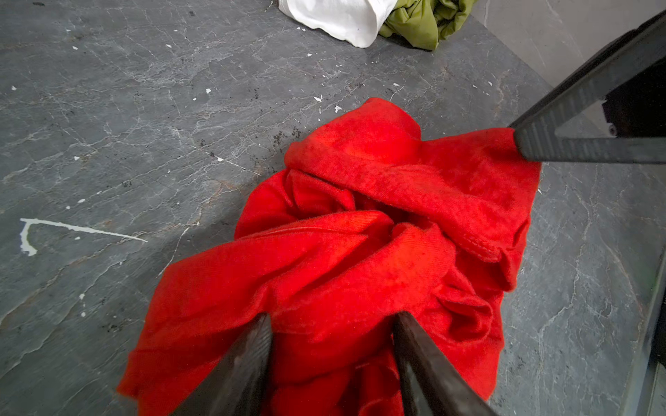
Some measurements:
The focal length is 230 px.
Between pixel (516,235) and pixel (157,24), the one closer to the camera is pixel (516,235).
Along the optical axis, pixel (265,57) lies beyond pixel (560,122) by 0.17 m.
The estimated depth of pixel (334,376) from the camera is 0.09 m.
